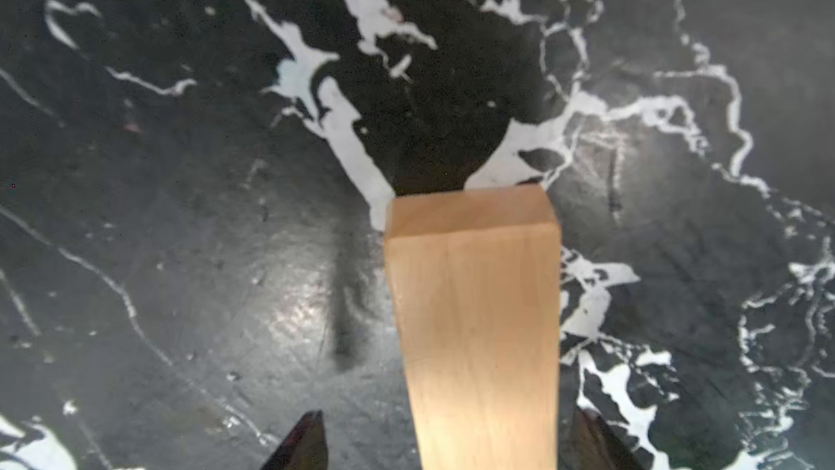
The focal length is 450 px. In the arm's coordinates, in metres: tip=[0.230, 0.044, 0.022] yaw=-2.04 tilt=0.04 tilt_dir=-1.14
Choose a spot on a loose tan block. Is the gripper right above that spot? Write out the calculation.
Loose tan block: pixel (478, 368)
Going straight down, the gripper lands at: (457, 435)
Offset right in the image ≈ 0.004 m
Offset up in the image ≈ 0.019 m
Image right, in the arm's axes = (cos(yaw), sin(yaw)) = (cos(-2.04), sin(-2.04)) = (-0.452, -0.892)
Image up, in the arm's axes = (-sin(yaw), cos(yaw)) = (0.892, -0.452)
Move = offset right * image right + offset up * image up = 0.004 * (-0.452, -0.892) + 0.019 * (0.892, -0.452) = (0.015, -0.012) m
New position = tip + move = (0.230, 0.044) + (0.015, -0.012) = (0.245, 0.032) m
Distance to move = sqrt(0.015^2 + (-0.012)^2) = 0.019 m
Lined up (within 0.02 m)? 0.019 < 0.02, so yes
